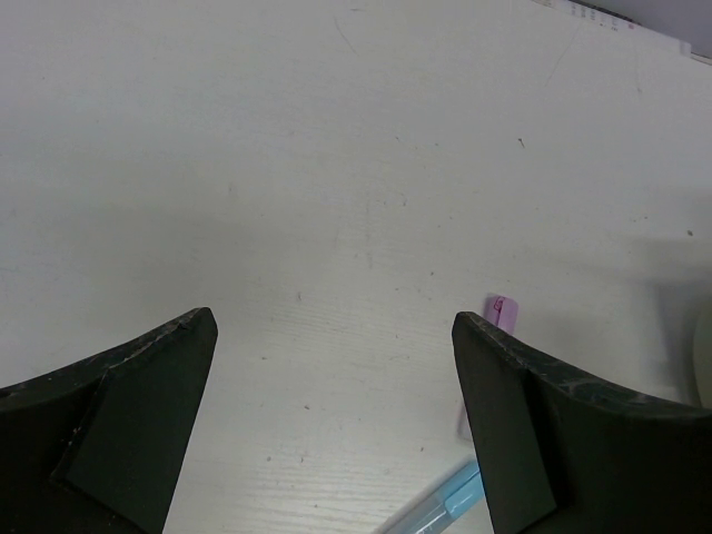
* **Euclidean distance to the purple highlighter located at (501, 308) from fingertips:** 0.256 metres
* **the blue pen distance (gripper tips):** 0.236 metres
